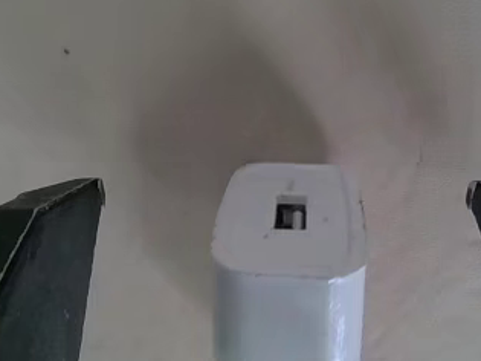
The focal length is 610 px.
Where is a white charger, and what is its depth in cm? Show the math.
Pixel: (289, 305)
Endpoints: (216, 324), (362, 324)
Size in pixels = 362 - 216 = 146 px
Physical size: about 2.1 cm
Distance from the camera = focal length * physical size / size in pixels = 610 * 2.1 / 146 = 8.8 cm
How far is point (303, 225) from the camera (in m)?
0.094
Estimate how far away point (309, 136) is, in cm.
11.2
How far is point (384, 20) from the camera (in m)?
0.104
